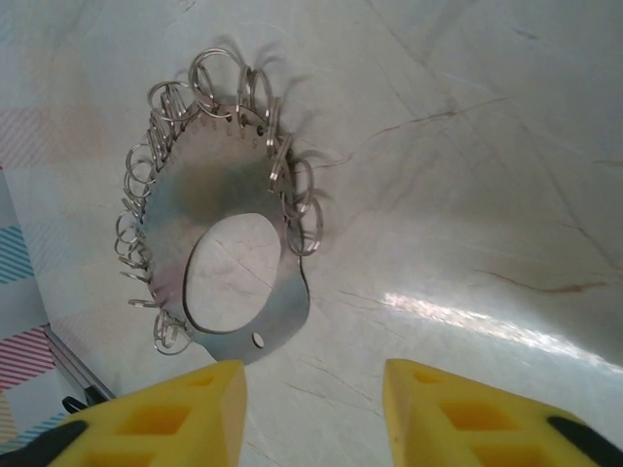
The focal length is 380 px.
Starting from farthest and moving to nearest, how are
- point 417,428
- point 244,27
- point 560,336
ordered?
1. point 244,27
2. point 560,336
3. point 417,428

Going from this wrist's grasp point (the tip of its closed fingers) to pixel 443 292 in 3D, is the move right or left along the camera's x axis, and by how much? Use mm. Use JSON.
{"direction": "right", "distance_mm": 41}

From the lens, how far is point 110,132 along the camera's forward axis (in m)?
0.25

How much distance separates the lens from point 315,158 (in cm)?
13.9

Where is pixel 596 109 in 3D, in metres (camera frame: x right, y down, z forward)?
(0.063, -0.027, 0.082)

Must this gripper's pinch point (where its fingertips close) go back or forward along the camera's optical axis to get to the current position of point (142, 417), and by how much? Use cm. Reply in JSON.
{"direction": "back", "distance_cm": 2.2}

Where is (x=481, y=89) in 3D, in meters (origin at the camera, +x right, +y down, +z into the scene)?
(0.044, -0.037, 0.096)

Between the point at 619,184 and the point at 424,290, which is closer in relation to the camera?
the point at 619,184

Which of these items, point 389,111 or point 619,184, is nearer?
point 619,184

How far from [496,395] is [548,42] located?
0.08 metres

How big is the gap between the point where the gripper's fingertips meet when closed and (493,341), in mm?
56

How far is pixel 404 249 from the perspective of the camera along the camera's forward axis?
123mm

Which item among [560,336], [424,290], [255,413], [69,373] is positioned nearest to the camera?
[560,336]

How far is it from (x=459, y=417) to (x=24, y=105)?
458 millimetres

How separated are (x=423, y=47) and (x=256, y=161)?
81mm

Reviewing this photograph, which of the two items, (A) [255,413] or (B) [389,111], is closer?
(B) [389,111]

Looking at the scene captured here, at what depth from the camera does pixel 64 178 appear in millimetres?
346

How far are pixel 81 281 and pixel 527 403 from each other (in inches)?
17.08

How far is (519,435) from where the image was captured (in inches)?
2.29

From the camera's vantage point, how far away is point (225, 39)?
15.5cm

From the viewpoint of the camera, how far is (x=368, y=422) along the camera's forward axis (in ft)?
0.51

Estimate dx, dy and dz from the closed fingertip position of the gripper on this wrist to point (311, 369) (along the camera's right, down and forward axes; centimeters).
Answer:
(0.1, 2.6, 8.0)

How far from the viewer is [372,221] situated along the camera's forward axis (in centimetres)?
12.9

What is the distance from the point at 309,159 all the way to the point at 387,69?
43 mm

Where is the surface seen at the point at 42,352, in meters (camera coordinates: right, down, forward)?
(-0.453, 0.202, 0.649)

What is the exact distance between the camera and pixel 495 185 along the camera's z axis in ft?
0.33

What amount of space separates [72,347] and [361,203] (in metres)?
0.55
